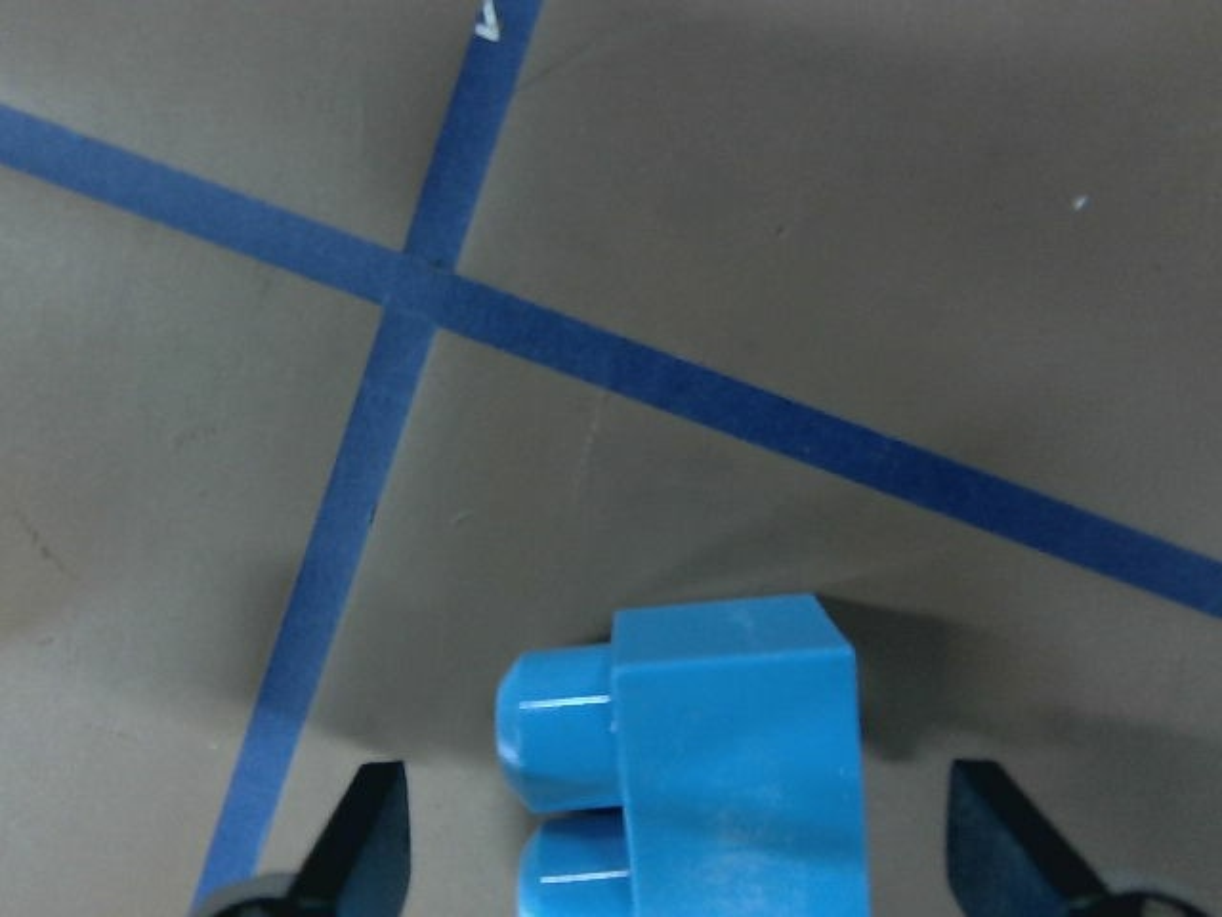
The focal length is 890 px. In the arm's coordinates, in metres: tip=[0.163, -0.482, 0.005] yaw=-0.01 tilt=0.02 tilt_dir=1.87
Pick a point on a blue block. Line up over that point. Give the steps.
Blue block: pixel (707, 726)
Spot straight below the gripper: (684, 779)
Error right in the image ≈ 0.003 m
Error up in the image ≈ 0.018 m
Image right, in the arm's axes = (cos(yaw), sin(yaw)) = (cos(-0.01), sin(-0.01)) = (1.000, -0.010)
Image up, in the arm's axes = (-sin(yaw), cos(yaw)) = (0.010, 1.000)
Move = error right * image right + error up * image up = 0.003 * (1.000, -0.010) + 0.018 * (0.010, 1.000) = (0.003, 0.018) m
Target = tip + move = (0.163, -0.482) + (0.003, 0.018) = (0.166, -0.464) m
Distance to move = sqrt(0.003^2 + 0.018^2) = 0.018 m
Lined up before moving (within 0.02 m)? 0.018 < 0.02, so yes
